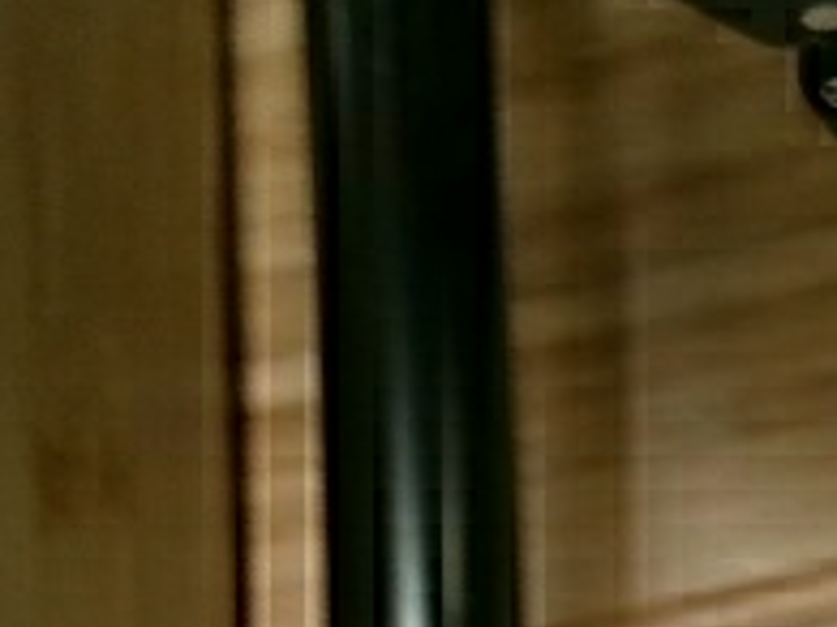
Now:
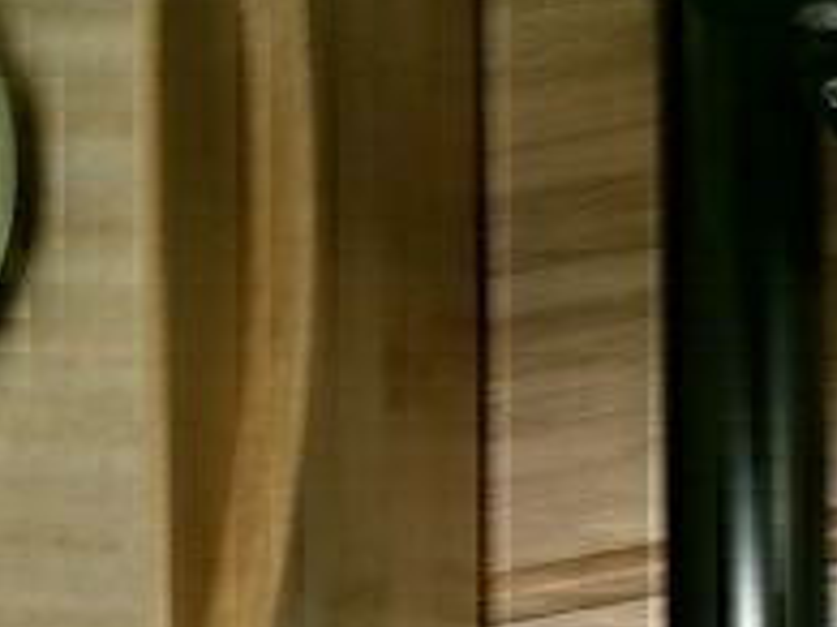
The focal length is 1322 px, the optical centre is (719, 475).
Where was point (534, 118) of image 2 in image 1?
[296, 188]
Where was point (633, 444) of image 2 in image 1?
hidden
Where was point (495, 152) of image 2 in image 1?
[255, 226]
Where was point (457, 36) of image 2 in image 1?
[190, 101]
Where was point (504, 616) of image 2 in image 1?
out of view
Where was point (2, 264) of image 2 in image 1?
out of view
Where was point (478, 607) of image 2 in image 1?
out of view
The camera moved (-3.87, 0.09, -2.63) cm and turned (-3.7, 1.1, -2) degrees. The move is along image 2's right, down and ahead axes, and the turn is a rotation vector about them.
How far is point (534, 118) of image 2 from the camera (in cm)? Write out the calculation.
Same point in image 1: (296, 188)
Lens distortion: small
With the camera's turn undone = (296, 188) rotated by (3.7, -1.1, 2) degrees = (273, 80)
Shift in x = 273 − 534 = -261 px
Pixels from centre = 273 − 719 = -446 px
Depth = (focal length × move right − pixels from centre × move ahead) ÷ shift = (1322 × (-3.87) − (-446) × (-2.63)) ÷ (-261) = (-5116.14 − 1172.98) ÷ (-261) = -6289.12 ÷ (-261) = 24.1 cm
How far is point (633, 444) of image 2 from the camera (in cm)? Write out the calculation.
Same point in image 1: hidden, so can't triangulate
Depth by eye ≈ 24.1 cm
